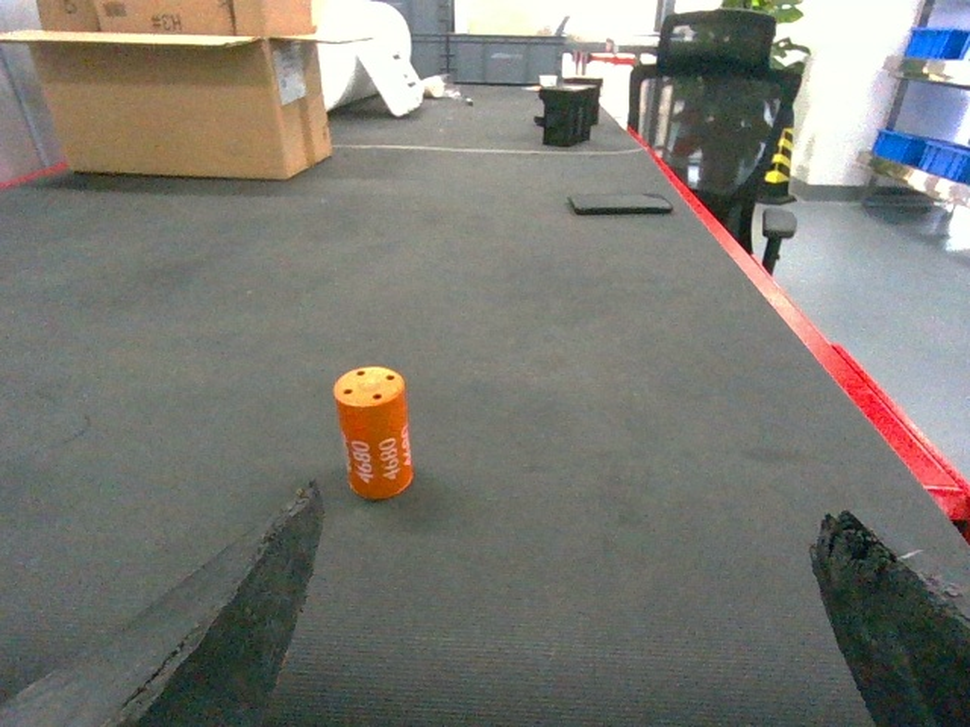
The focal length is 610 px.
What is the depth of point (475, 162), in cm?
135.5
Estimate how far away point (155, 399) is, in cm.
52.1
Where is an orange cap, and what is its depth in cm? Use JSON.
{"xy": [375, 432], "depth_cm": 38.4}
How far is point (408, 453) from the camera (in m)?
0.420
